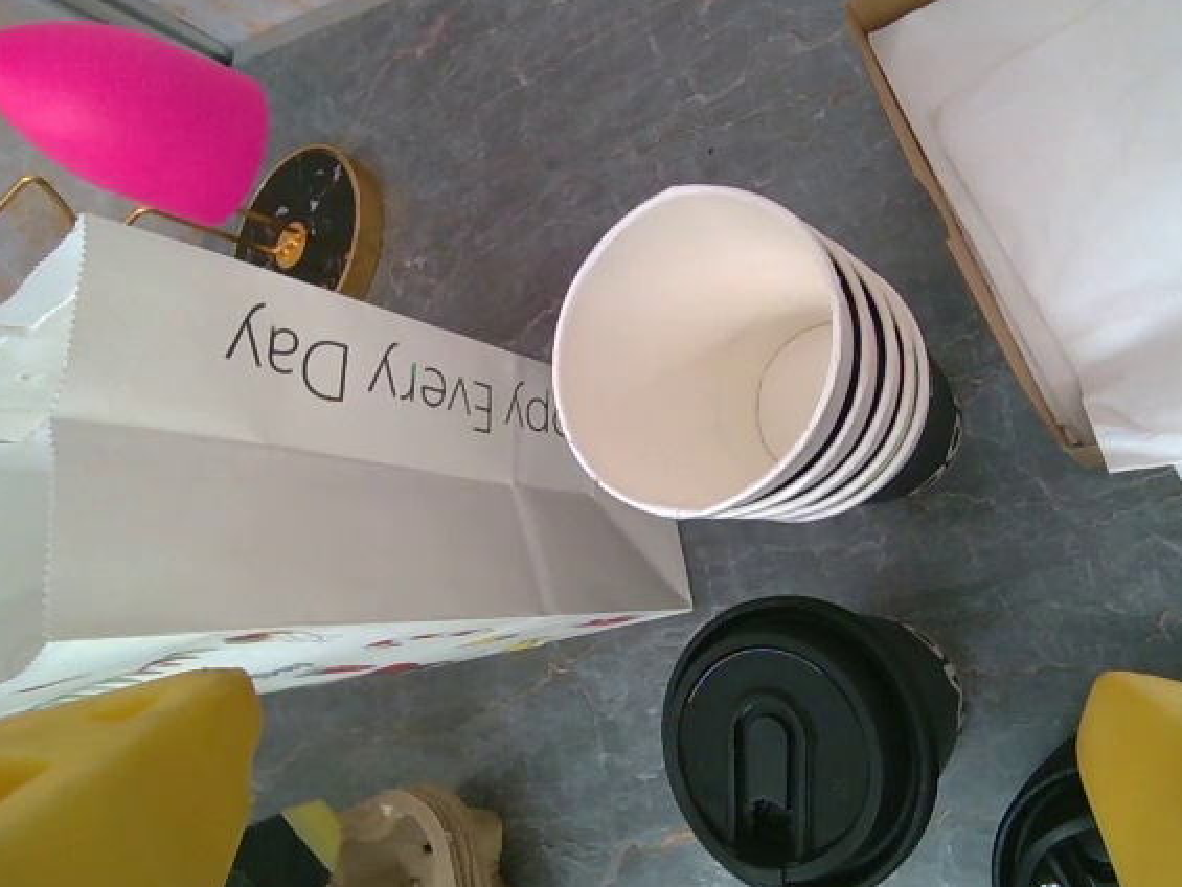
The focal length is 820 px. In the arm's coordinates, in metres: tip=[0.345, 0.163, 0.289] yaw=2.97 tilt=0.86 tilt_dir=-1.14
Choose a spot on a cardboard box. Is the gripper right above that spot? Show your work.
Cardboard box: pixel (892, 78)
Where the gripper would land: (1056, 623)
Offset right in the picture ≈ -0.037 m
Offset up in the picture ≈ 0.228 m
Picture right, in the arm's axes = (cos(yaw), sin(yaw)) = (cos(2.97), sin(2.97)) = (-0.985, 0.171)
Picture up, in the arm's axes = (-sin(yaw), cos(yaw)) = (-0.171, -0.985)
Move = offset right * picture right + offset up * picture up = -0.037 * (-0.985, 0.171) + 0.228 * (-0.171, -0.985) = (-0.003, -0.231) m
Target = tip + move = (0.345, 0.163) + (-0.003, -0.231) = (0.342, -0.068) m
Length of the move = sqrt((-0.003)^2 + (-0.231)^2) = 0.231 m
Lined up (within 0.02 m)? 0.231 >= 0.02, so no
